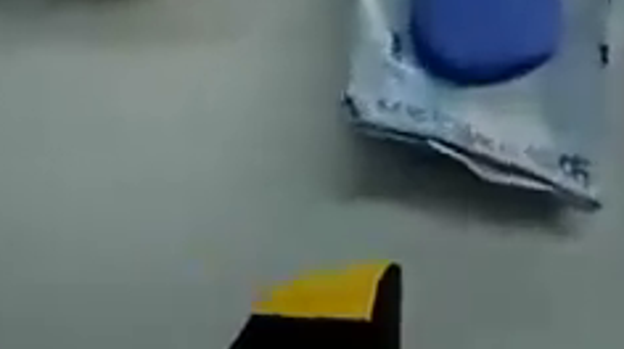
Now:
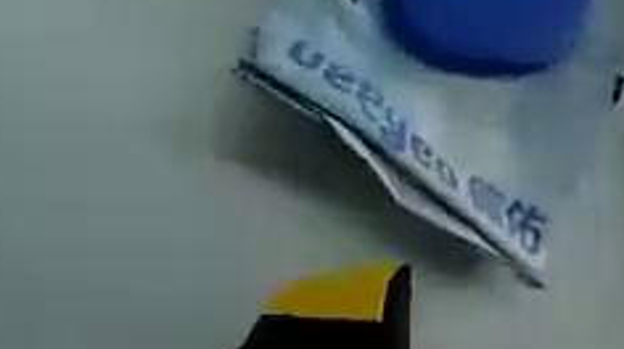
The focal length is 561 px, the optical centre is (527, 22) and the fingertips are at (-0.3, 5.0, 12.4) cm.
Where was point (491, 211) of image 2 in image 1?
[548, 166]
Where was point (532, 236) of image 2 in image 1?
[582, 176]
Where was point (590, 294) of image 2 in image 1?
out of view
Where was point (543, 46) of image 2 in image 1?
[540, 42]
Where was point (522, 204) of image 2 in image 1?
[567, 156]
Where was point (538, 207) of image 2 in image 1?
[579, 155]
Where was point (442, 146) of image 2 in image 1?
[498, 135]
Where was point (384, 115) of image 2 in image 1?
[454, 126]
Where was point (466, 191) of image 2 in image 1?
[526, 158]
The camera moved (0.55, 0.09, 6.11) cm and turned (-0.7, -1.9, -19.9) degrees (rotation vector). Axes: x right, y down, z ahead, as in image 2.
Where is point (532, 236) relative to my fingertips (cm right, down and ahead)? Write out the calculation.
Same point in image 1: (582, 176)
Lens distortion: too large to triangulate
Depth by eye ≈ 14.7 cm
Right of the camera ≈ 0.2 cm
Down from the camera ≈ 5.9 cm
From the fingertips = (right, down, depth) − fingertips = (0.2, 5.9, 14.7) − (-0.3, 5.0, 12.4) = (0.5, 0.9, 2.3) cm
Is that point where the fingertips would close? no
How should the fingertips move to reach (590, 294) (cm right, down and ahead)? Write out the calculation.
Same point in image 1: out of view, so can't triangulate
Depth by eye ≈ 16.5 cm
Right of the camera ≈ 2.1 cm
Down from the camera ≈ 8.8 cm
From the fingertips = (right, down, depth) − fingertips = (2.1, 8.8, 16.5) − (-0.3, 5.0, 12.4) = (2.4, 3.8, 4.1) cm
Is that point where the fingertips would close? no
